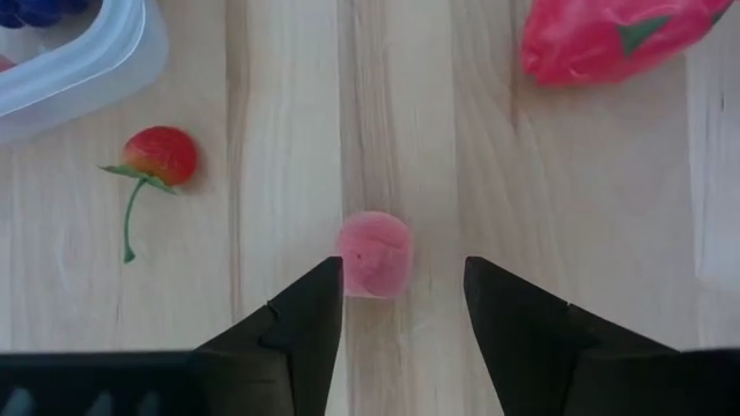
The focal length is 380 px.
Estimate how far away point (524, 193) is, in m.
0.150
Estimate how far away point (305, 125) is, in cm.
15.3
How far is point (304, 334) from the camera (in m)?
0.067
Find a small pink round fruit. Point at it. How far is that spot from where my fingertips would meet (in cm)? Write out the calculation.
Where the fingertips would meet: at (407, 276), depth ≈ 11.0 cm
Small pink round fruit: at (374, 242), depth ≈ 12.9 cm
Ahead = object depth - fingertip depth = 12.9 - 11.0 = 1.9 cm
Right of the fingertips ≈ -1.0 cm
Down from the fingertips ≈ -0.8 cm
Total distance = sqrt(ahead^2 + right^2 + down^2) = sqrt(1.9^2 + (-1.0)^2 + (-0.8)^2) = 2.3 cm
